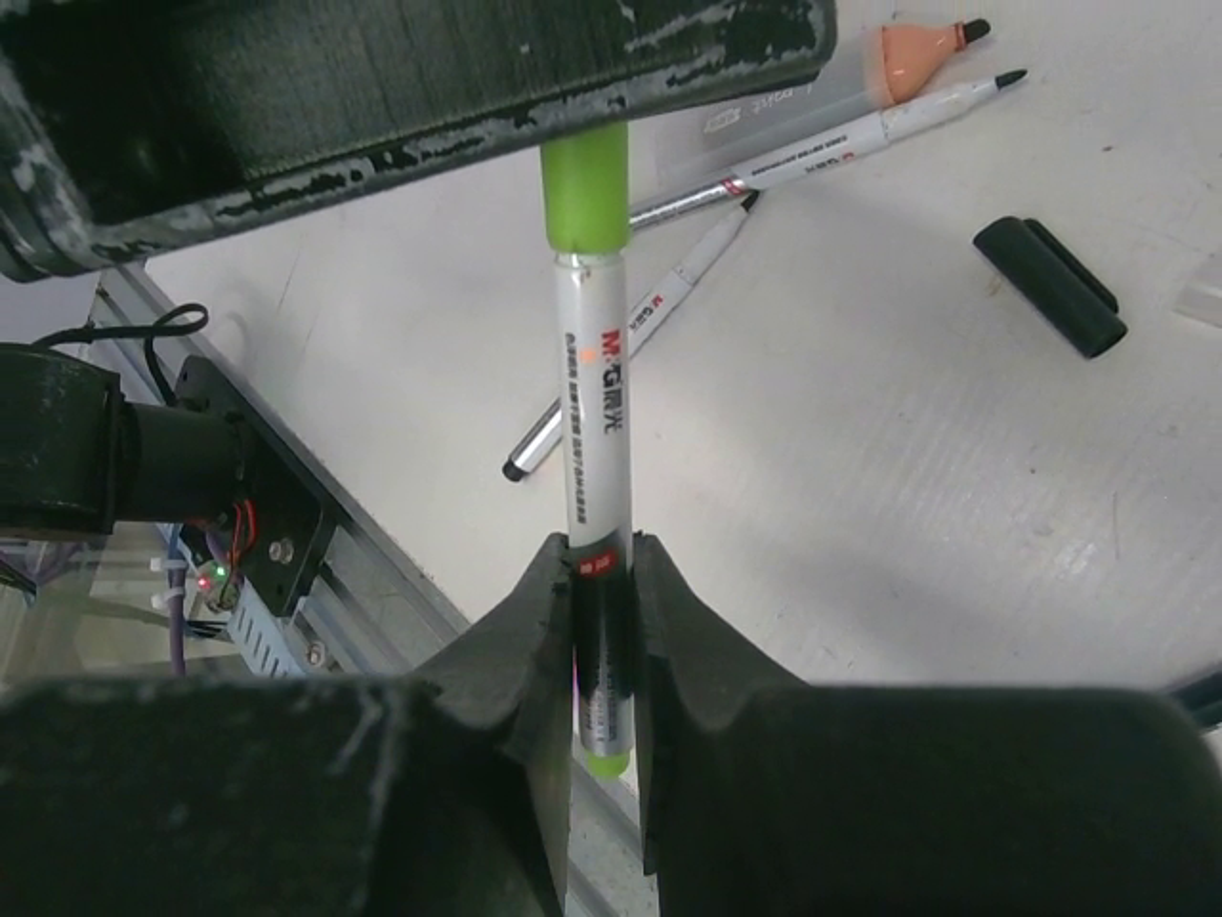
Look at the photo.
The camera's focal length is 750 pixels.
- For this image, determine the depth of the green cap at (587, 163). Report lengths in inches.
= 3.6
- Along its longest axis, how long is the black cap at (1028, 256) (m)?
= 0.041
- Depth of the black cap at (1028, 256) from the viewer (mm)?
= 184
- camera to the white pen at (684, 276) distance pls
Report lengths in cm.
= 24.9
